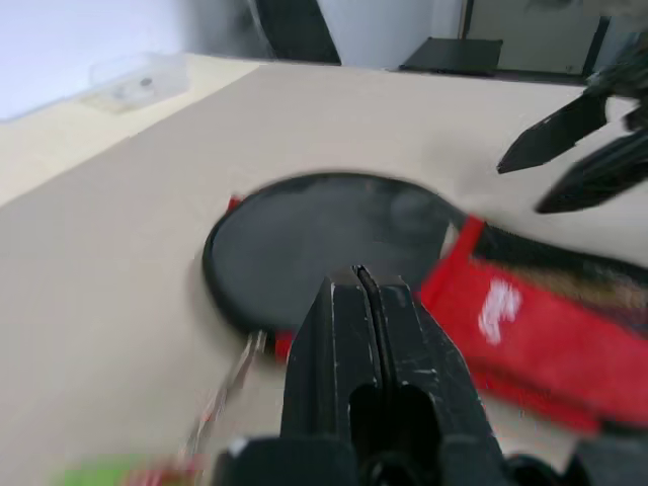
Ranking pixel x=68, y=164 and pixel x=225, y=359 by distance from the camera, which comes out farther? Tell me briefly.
Pixel x=68, y=164 lies farther out.
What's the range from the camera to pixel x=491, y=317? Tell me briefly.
Estimated at 19.9 cm.
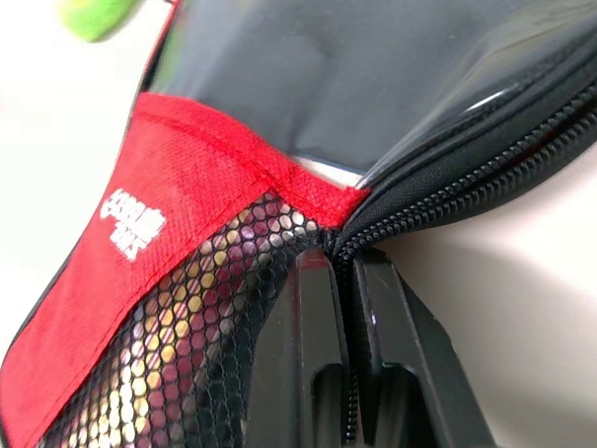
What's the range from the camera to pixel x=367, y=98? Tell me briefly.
Estimated at 11.1 cm.
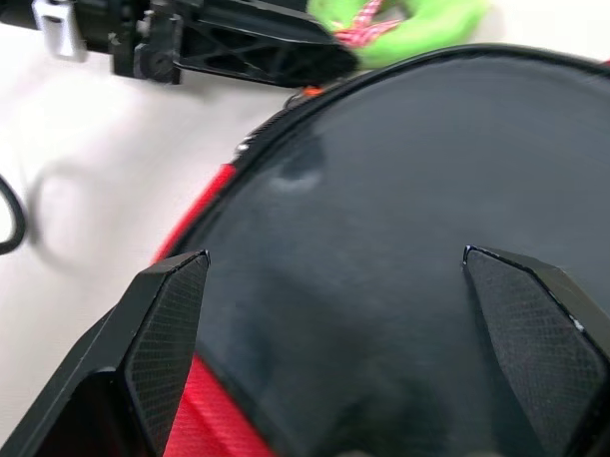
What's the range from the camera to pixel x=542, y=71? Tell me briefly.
Estimated at 15.0 cm.
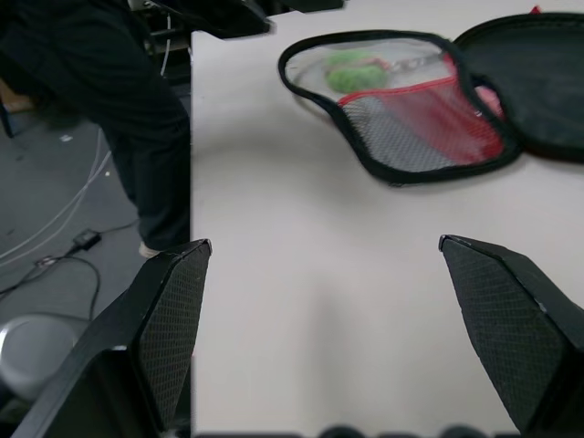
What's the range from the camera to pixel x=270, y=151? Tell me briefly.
Estimated at 27.3 cm.
